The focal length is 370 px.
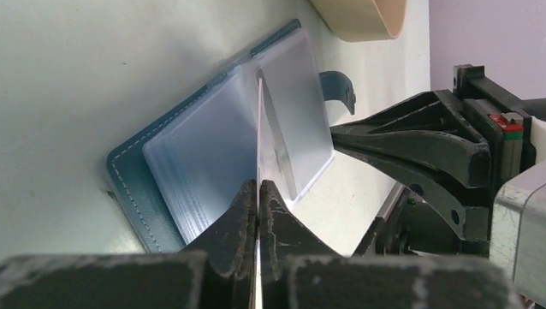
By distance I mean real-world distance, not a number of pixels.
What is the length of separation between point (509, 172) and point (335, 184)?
0.475 ft

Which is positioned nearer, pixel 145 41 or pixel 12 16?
pixel 12 16

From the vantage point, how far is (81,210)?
0.121 meters

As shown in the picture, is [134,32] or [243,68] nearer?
[134,32]

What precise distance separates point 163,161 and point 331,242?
0.648 feet

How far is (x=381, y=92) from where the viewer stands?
0.396 metres

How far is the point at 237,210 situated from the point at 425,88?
22.32 inches

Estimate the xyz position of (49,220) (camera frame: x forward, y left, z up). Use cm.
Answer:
(11.2, 7.0, -2.0)

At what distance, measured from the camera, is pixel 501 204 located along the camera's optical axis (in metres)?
0.129

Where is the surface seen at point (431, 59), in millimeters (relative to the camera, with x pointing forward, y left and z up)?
(675, -291, 175)

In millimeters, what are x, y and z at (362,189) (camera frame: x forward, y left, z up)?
(359, -86, -34)

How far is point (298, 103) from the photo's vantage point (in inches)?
8.68

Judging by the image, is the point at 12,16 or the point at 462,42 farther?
the point at 462,42

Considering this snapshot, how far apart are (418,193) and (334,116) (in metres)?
0.097

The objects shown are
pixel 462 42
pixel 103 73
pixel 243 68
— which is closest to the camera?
pixel 103 73

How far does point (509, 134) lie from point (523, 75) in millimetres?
566

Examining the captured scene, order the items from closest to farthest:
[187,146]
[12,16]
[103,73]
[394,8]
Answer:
[12,16] → [103,73] → [187,146] → [394,8]

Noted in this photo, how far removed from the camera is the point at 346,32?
0.861ft

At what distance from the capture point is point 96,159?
124 millimetres

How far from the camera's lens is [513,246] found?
130 mm

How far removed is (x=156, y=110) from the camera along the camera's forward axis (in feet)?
0.473

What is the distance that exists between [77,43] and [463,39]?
675mm

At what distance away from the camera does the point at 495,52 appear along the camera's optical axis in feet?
2.047
